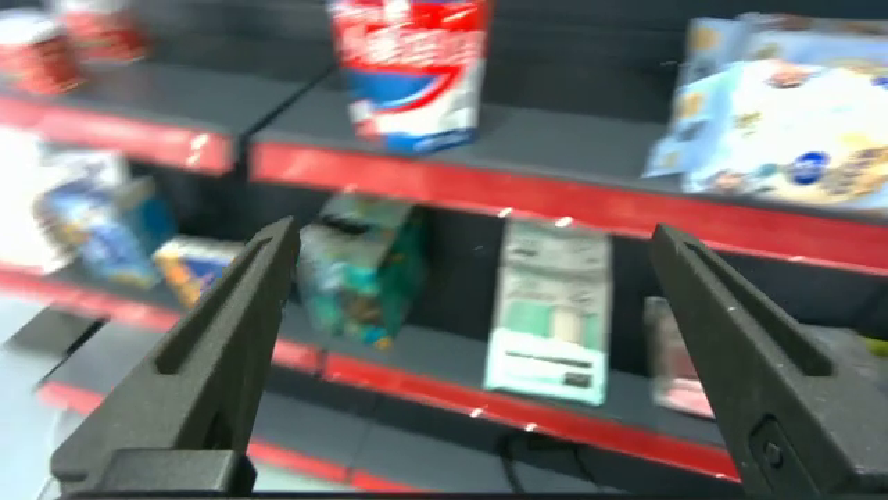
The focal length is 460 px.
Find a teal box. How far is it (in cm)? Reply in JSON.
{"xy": [113, 221], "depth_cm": 70.9}
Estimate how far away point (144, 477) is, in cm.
6.3
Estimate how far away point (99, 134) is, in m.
0.514
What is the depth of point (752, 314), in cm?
9.4
